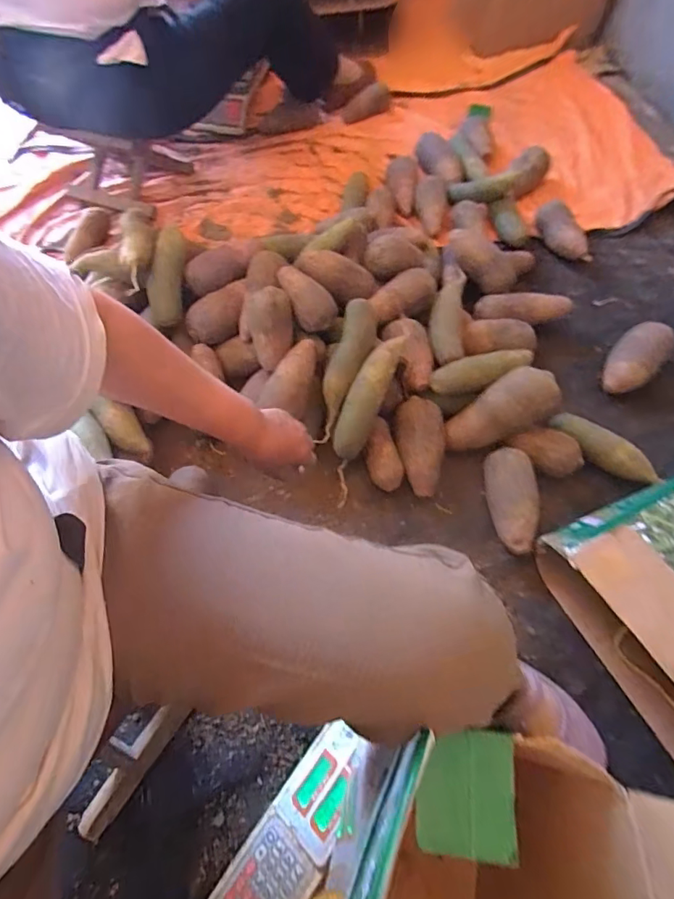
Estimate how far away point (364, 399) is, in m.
0.761
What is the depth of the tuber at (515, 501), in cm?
74.4
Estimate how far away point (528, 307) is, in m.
0.917
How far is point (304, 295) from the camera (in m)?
0.796
